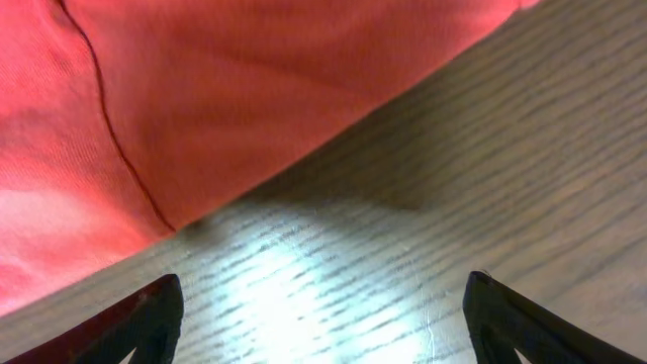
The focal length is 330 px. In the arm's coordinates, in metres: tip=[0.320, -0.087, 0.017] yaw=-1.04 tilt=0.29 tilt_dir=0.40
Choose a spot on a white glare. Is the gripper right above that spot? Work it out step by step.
White glare: at (297, 298)
Spot straight below the gripper: (317, 262)
Offset right in the picture ≈ -0.008 m
Offset up in the picture ≈ -0.015 m
Picture right, in the arm's axes = (cos(yaw), sin(yaw)) = (cos(-1.04), sin(-1.04)) = (0.506, -0.862)
Picture up, in the arm's axes = (-sin(yaw), cos(yaw)) = (0.862, 0.506)
Move = offset right * picture right + offset up * picture up = -0.008 * (0.506, -0.862) + (-0.015) * (0.862, 0.506) = (-0.017, -0.001) m
Goal = tip + move = (0.320, -0.087) + (-0.017, -0.001) = (0.303, -0.088) m
Length of the move = sqrt((-0.017)^2 + (-0.001)^2) = 0.017 m
Lined up (within 0.02 m)? 0.017 < 0.02, so yes
